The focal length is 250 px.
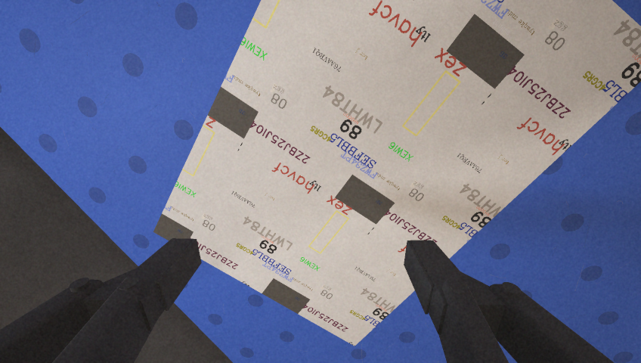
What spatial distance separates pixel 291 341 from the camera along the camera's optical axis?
0.245m

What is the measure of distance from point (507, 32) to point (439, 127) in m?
0.061

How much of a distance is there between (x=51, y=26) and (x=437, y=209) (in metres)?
0.289

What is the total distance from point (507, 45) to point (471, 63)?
0.020 meters

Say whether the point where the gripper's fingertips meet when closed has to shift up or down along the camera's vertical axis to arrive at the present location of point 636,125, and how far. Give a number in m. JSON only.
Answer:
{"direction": "up", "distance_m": 0.063}

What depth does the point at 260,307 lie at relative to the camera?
23.3 centimetres

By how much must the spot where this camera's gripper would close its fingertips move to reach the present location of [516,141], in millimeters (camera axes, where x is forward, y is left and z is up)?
(59, -135, 55)

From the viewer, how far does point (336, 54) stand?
0.155 m

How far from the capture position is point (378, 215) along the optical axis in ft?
0.624

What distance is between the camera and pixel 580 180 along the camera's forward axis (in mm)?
168

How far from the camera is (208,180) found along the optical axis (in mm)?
192

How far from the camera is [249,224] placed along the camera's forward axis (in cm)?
20.3

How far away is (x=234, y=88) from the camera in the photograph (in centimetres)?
16.7

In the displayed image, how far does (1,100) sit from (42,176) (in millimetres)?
374

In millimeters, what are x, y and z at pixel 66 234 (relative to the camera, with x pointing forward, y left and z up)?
(438, 441, -91)

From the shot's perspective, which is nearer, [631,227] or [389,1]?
[389,1]

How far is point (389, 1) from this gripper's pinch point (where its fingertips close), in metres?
0.145

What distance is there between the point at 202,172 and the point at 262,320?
0.150m

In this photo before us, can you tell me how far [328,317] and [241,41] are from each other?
231 mm

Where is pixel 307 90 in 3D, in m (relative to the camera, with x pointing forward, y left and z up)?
(0.164, 0.009, 0.059)

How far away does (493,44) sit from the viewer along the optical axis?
5.75 inches

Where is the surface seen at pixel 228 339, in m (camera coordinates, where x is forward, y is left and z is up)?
(0.252, 0.092, -0.159)

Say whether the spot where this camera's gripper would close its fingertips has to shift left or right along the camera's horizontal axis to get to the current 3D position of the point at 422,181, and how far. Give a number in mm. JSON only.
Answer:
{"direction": "right", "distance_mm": 80}
